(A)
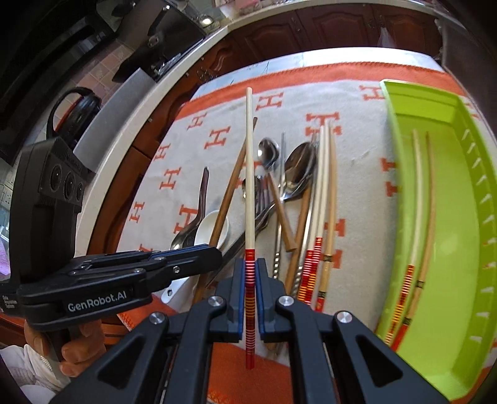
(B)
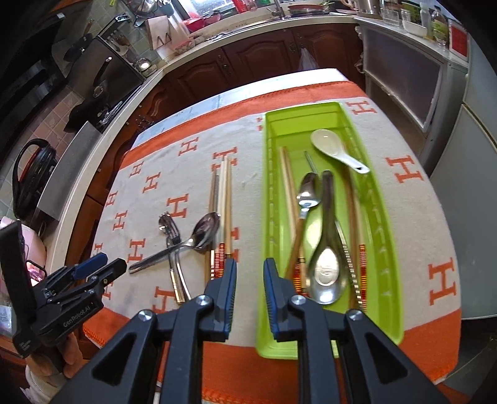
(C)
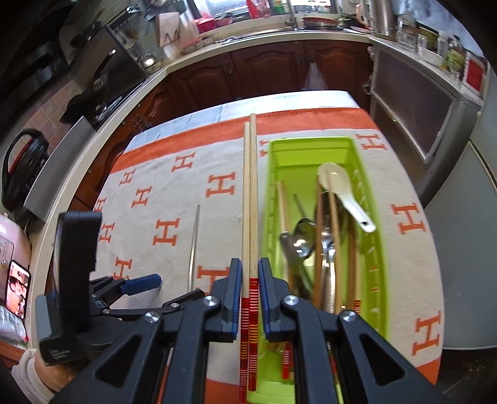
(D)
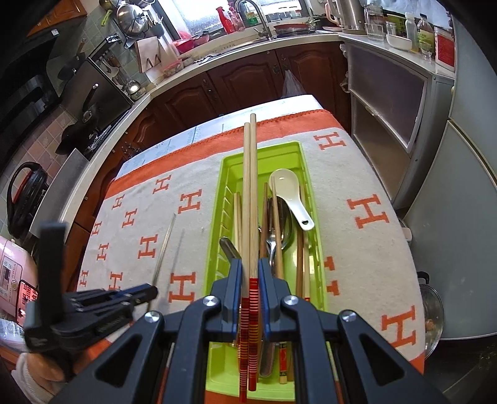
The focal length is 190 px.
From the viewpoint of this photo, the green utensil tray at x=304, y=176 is 22.8cm away.
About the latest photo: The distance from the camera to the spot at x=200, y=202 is 31.3cm.
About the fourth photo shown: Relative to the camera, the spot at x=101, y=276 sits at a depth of 31.0cm.
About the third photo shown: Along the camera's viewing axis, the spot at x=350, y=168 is 22.8cm out.
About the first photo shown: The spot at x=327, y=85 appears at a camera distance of 23.3cm.
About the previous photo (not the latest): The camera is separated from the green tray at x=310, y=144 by 23.8cm.
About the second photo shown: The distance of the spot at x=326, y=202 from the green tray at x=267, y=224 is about 6.1cm.
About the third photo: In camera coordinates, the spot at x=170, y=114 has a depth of 82.8cm.
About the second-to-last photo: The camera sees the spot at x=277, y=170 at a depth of 26.9cm.
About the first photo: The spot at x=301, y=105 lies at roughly 24.1cm from the camera.
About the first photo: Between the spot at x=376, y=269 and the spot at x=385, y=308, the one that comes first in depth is the spot at x=385, y=308.
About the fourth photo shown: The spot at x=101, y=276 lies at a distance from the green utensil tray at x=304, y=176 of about 44.7cm.
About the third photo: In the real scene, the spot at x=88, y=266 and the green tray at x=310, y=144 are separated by 27.3cm, point to point.
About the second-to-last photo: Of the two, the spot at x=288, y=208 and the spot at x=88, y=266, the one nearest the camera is the spot at x=88, y=266.
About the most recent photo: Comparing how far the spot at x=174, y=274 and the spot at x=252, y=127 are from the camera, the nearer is the spot at x=252, y=127.
